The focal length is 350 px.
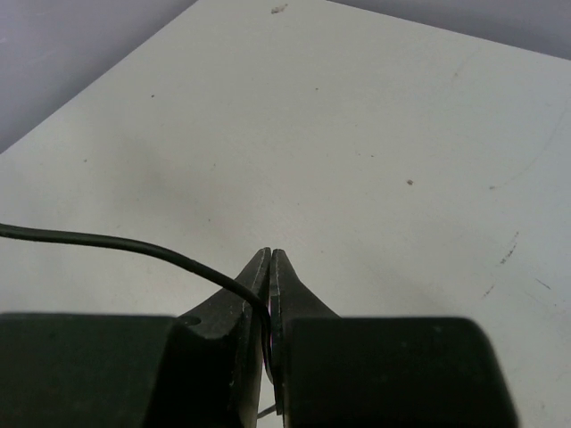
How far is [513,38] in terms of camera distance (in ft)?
1.33

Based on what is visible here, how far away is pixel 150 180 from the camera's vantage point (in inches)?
19.68

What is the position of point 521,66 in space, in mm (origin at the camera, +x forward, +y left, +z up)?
(380, -260, 169)

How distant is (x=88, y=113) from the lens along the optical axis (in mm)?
681

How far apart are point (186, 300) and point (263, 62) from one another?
395 mm

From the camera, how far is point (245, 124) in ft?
1.62

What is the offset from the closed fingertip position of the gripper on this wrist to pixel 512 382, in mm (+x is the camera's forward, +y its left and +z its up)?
(91, -164, -97)

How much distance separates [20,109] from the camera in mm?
729

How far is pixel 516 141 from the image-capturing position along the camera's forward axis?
1.102ft

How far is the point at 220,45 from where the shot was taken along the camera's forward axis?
25.22 inches

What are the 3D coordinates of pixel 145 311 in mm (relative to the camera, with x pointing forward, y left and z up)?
(382, 154, -101)

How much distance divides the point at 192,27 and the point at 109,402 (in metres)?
0.84

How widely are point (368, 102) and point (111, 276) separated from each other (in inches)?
15.03

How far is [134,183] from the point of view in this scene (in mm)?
511

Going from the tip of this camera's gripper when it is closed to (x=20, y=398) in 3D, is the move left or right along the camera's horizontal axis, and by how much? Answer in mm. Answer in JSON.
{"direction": "left", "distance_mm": 16}

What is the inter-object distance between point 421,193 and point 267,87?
0.29m

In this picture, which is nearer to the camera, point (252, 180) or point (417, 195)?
point (417, 195)

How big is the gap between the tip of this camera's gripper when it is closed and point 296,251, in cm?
20.7

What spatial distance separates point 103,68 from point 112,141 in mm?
300

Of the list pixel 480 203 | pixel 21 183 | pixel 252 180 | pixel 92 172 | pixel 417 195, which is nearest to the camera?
pixel 480 203

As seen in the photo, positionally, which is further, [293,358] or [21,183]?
[21,183]

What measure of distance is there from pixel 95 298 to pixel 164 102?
1.158 feet

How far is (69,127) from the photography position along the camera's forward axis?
68.1cm

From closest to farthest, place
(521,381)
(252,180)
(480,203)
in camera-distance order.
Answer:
(521,381) → (480,203) → (252,180)

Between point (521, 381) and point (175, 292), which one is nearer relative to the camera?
point (521, 381)

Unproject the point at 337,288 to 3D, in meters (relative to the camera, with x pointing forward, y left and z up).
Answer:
(0.321, -0.048, -0.063)

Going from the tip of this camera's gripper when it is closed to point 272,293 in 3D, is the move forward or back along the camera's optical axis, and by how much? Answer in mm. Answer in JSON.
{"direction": "back", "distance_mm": 51}
